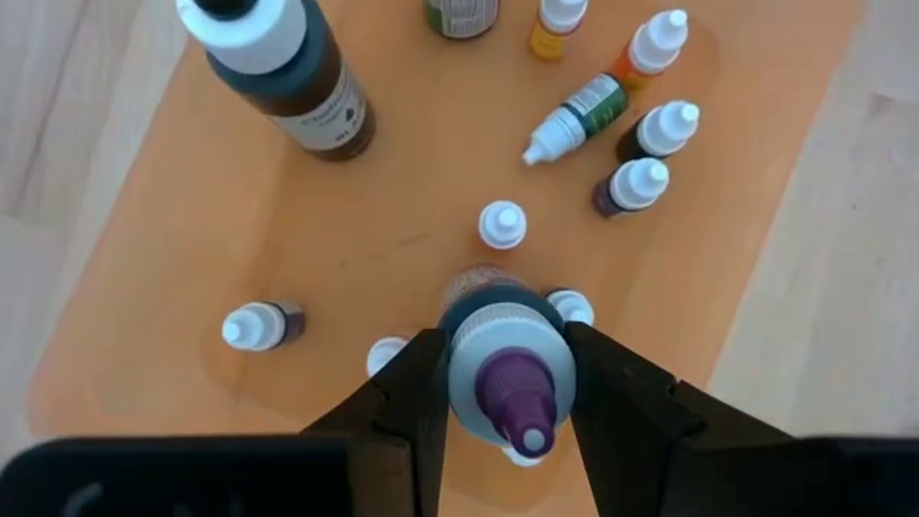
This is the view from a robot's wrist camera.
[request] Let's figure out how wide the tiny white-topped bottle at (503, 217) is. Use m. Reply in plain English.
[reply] From the image, the width of the tiny white-topped bottle at (503, 217) is estimated at 0.017m.
